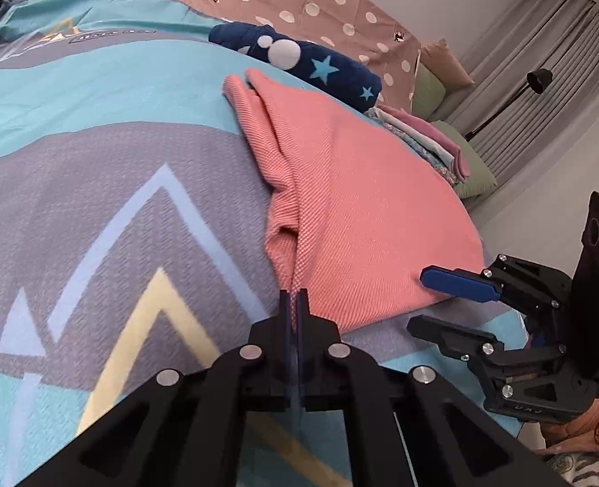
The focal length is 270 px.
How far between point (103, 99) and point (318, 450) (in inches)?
11.05

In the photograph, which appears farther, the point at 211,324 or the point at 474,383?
the point at 474,383

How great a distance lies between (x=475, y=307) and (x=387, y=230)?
0.494 ft

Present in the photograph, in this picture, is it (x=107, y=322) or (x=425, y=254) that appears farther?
(x=425, y=254)

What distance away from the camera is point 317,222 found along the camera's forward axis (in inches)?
5.98

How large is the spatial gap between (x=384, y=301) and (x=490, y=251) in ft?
4.688

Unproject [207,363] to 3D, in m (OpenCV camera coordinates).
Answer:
(-0.035, 0.047, 0.095)

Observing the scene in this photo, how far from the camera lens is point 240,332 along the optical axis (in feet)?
0.358

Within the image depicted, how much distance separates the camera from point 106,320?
0.083 meters

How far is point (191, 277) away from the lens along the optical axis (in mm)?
111

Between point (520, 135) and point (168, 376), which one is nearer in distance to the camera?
point (168, 376)

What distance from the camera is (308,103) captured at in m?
0.253

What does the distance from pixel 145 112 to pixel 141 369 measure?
0.568 feet

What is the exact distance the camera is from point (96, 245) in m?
0.097

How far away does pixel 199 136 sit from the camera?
0.164 meters

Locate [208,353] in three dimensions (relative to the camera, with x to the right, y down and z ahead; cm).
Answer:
(-3.6, 4.4, 9.7)

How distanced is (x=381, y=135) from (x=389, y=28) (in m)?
1.204

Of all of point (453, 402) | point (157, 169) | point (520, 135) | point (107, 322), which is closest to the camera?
point (453, 402)

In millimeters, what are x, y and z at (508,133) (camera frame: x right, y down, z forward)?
(1182, -593, 1093)

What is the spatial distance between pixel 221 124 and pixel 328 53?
1.251ft

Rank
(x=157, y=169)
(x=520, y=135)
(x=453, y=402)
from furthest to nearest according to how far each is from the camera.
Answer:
(x=520, y=135)
(x=157, y=169)
(x=453, y=402)

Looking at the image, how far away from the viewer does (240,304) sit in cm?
11.6

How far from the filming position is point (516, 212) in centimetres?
108.3
